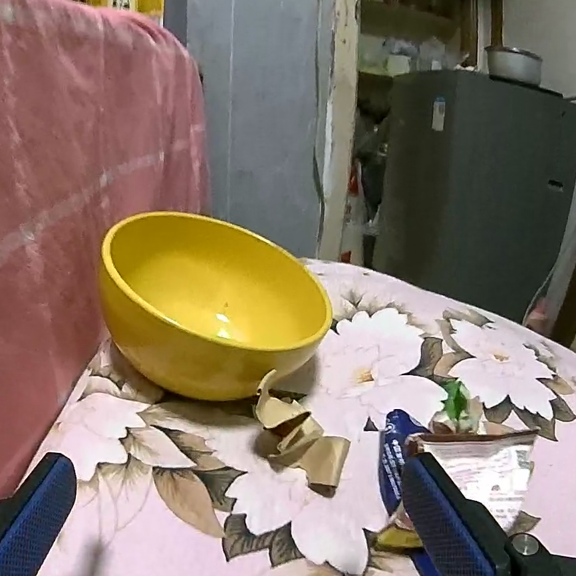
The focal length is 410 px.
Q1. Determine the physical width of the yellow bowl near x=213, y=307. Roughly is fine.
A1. 116 millimeters

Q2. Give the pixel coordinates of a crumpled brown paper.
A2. x=302, y=440

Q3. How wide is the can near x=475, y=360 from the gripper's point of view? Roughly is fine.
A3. not in the image

